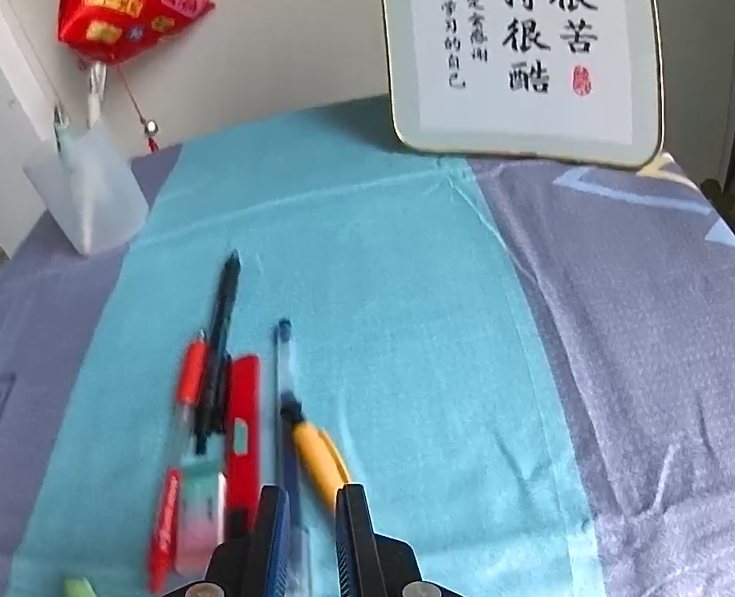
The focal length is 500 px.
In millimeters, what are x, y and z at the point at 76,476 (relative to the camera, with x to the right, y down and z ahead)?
(-143, 84, 201)

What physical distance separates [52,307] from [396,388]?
26.6 cm

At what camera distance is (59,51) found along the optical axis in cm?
56.9

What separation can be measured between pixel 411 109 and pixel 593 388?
236 millimetres

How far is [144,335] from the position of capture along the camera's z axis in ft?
0.873

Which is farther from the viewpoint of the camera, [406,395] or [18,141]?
[18,141]

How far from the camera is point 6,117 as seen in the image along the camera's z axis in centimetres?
57.1

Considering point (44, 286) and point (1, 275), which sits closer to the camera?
point (44, 286)

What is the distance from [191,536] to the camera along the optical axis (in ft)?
0.529

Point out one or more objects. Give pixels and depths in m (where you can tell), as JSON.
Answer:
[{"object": "framed calligraphy board", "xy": [519, 9], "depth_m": 0.286}, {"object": "orange pen", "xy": [318, 456], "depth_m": 0.178}, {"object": "clear blue pen", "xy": [282, 370]}, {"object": "cup", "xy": [89, 200], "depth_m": 0.322}, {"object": "red marker", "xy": [241, 417], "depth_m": 0.204}, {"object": "pink-green eraser", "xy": [202, 506], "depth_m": 0.170}]

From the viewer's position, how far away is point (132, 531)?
17.5cm

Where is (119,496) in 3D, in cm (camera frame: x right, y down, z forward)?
(-11.1, 8.7, 18.9)

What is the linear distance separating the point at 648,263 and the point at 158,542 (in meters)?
0.270

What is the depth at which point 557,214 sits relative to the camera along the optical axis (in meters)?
0.275

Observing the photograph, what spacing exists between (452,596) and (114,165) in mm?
365

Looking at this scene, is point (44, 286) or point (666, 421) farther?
point (44, 286)

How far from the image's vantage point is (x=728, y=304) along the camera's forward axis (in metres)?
0.206

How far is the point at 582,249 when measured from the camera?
0.251 m
